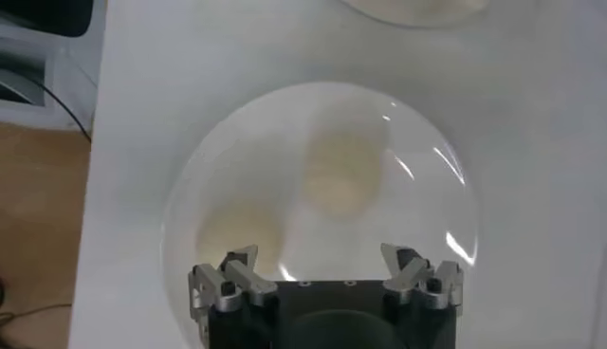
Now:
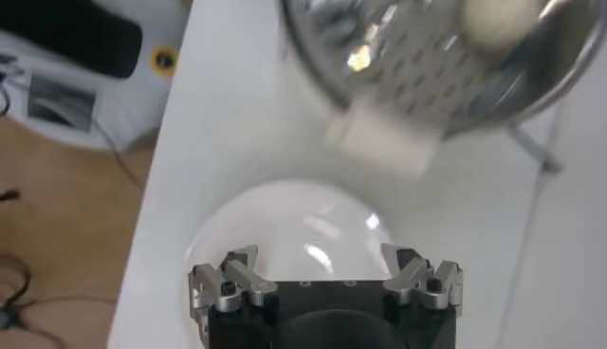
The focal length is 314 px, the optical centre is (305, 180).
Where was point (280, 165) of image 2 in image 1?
[289, 69]
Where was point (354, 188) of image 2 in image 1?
[396, 95]
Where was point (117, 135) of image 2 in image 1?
[79, 109]
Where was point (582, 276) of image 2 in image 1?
out of view
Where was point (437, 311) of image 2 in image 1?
on the gripper
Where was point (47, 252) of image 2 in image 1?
[21, 259]
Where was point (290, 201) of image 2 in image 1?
[311, 118]
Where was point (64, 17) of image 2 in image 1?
out of view
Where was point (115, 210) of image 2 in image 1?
hidden
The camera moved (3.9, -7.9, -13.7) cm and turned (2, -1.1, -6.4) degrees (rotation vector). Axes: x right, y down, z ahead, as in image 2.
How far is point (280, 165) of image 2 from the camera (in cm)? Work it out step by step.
In image 1: (289, 69)
Lens distortion: small
Corrected for the turn = (289, 69) rotated by (-2, 1.1, 6.4) degrees = (307, 80)
Disparity in y = 80 − 165 = -85 px
Pixels from centre = 80 − 180 = -100 px
Depth = (focal length × move down − pixels from centre × move ahead) / disparity = (314 × (-7.9) − (-100) × (-13.7)) / (-85) = (-2480.6 − 1370) / (-85) = -3850.6 / (-85) = 45.3 cm
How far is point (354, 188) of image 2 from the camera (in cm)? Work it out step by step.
In image 1: (396, 95)
Lens distortion: small
Corrected for the turn = (396, 95) rotated by (-2, 1.1, 6.4) degrees = (410, 117)
Disparity in y = 117 − 188 = -71 px
Pixels from centre = 117 − 180 = -63 px
Depth = (focal length × move down − pixels from centre × move ahead) / disparity = (314 × (-7.9) − (-63) × (-13.7)) / (-71) = (-2480.6 − 863.1) / (-71) = -3343.7 / (-71) = 47.1 cm
